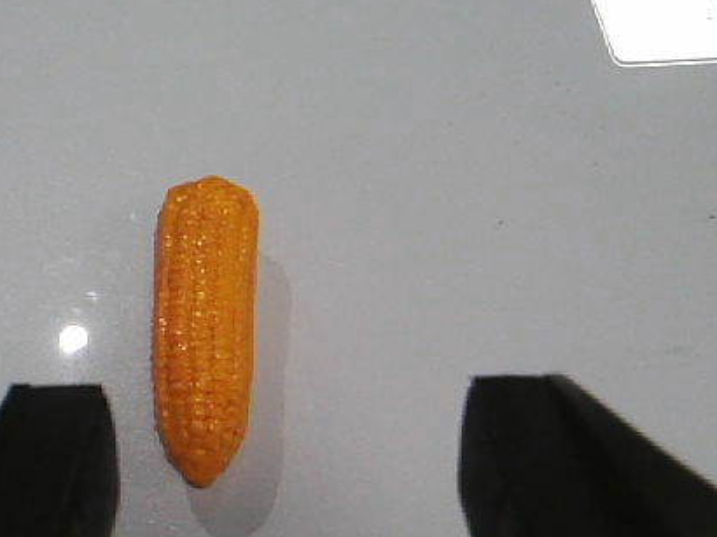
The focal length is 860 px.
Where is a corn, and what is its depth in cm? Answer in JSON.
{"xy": [208, 214], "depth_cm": 37.4}
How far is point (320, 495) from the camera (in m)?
0.342
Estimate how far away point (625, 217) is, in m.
0.413
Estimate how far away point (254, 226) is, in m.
0.383
